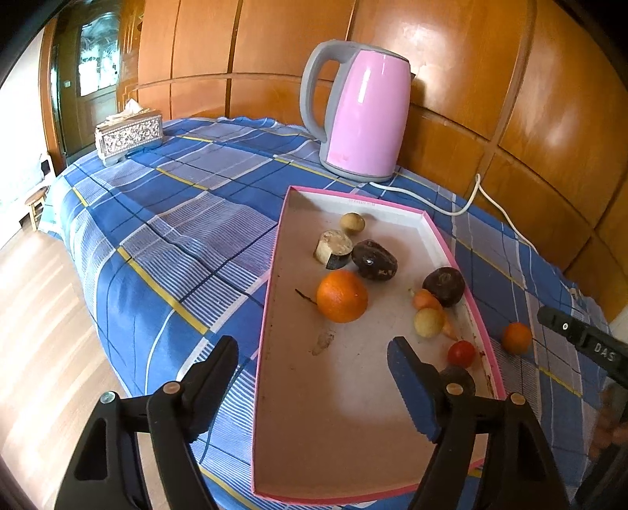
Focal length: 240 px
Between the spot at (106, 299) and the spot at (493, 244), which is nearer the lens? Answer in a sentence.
The spot at (106, 299) is closest.
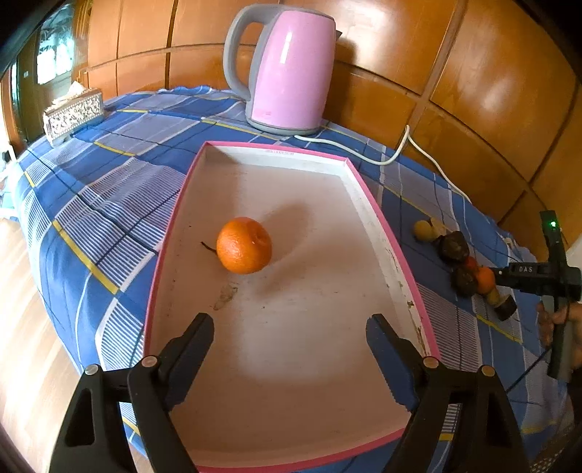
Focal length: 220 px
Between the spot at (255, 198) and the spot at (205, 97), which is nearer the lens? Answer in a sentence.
The spot at (255, 198) is closest.
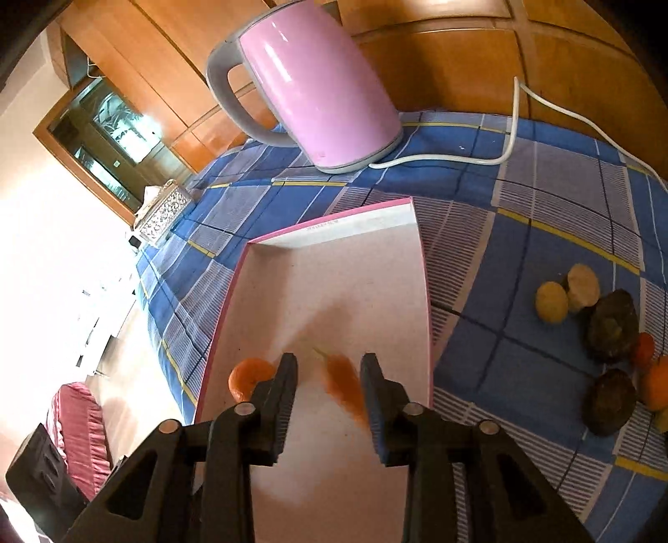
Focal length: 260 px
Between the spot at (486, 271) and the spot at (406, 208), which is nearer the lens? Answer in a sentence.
The spot at (486, 271) is closest.
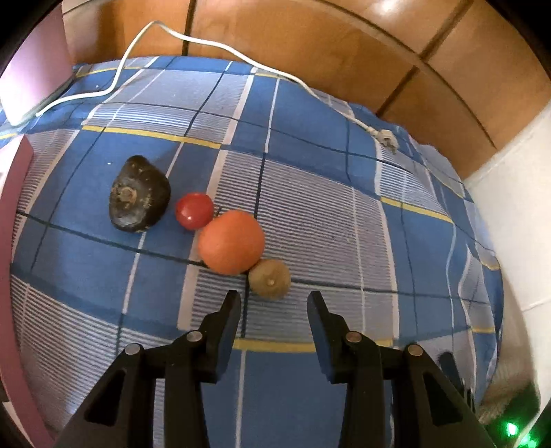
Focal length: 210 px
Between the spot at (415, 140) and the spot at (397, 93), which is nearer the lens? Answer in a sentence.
The spot at (397, 93) is closest.
